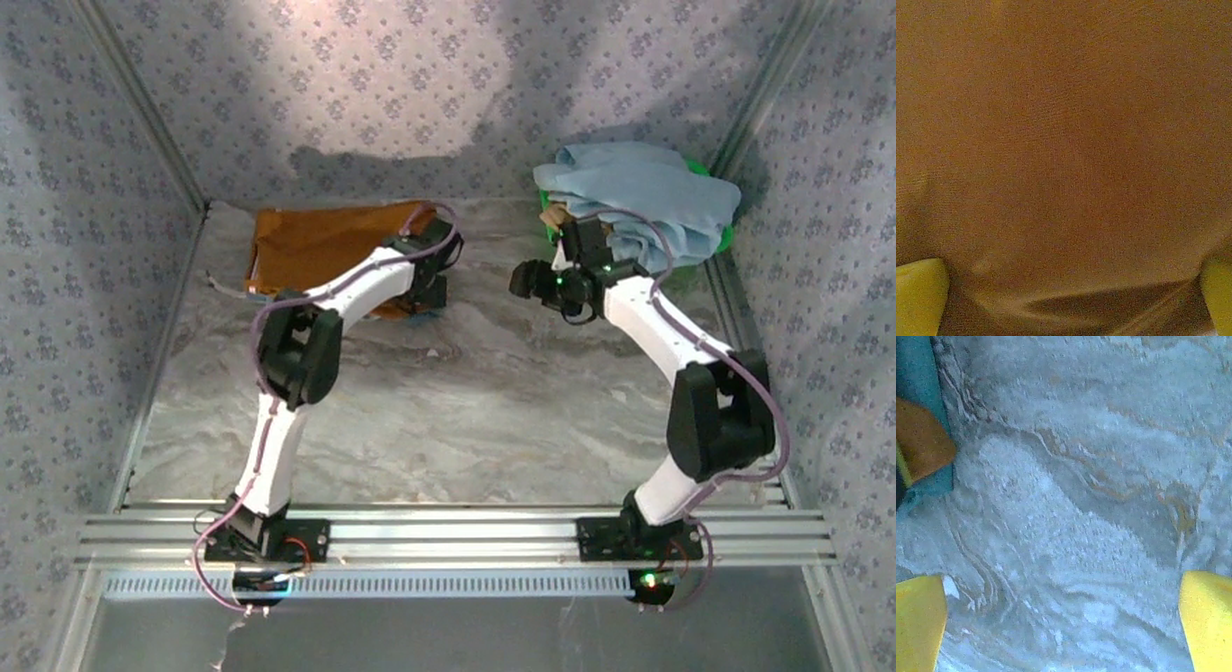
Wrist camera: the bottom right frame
[request] Does the end effector need a leftward or rightward shift to align with the teal cloth seen at (x=913, y=376)?
[reply] left
[request] wrist cam says up or down from the gripper axis for the teal cloth seen at (x=913, y=376)?
[reply] up
[request] From the tips of the fingers, how far forward along the approach axis is the teal cloth seen at (x=913, y=376)?
[reply] 8.5 inches
